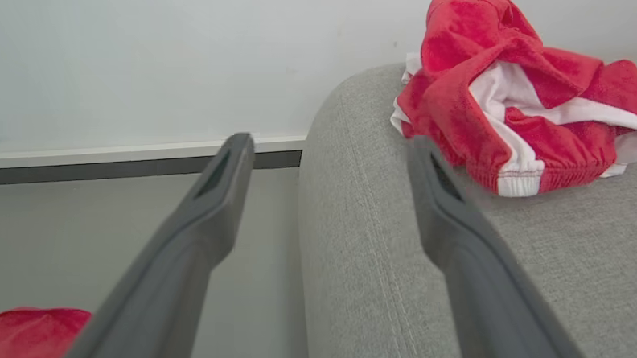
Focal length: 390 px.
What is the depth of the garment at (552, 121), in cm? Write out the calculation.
Physical span: about 13.8 cm
Edge pixels: (419, 53), (632, 163)
Span in the image = sqrt((632 - 419)^2 + (163 - 53)^2) = 240 px
Distance from the camera = focal length * physical span / span in the image = 390 * 13.8 / 240 = 22.4 cm
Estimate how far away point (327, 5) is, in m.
0.585
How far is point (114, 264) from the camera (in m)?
0.576
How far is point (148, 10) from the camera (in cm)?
55.5
